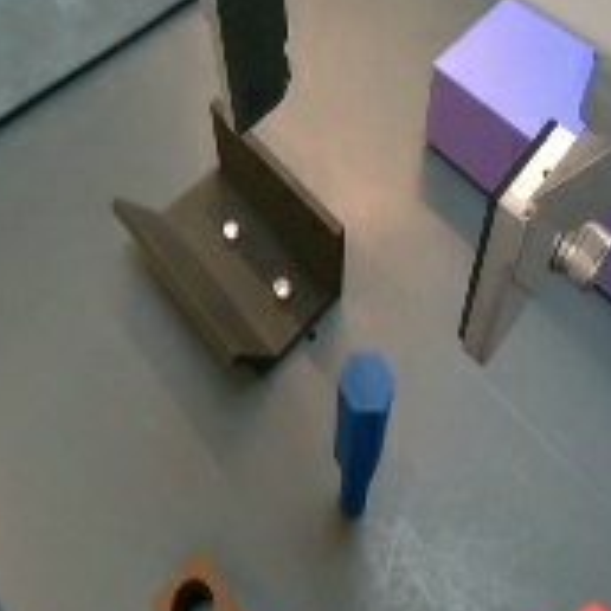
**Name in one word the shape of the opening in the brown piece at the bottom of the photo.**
Round

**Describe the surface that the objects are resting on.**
The objects are on a smooth, grey tabletop with some light scuffs.

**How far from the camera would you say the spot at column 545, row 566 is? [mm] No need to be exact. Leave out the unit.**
279

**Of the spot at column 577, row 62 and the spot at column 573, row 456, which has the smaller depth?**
spot at column 573, row 456

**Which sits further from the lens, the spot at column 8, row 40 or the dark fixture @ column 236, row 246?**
spot at column 8, row 40

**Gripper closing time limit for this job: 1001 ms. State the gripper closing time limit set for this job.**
1001 ms

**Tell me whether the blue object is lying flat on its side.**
No, the blue object is standing upright.

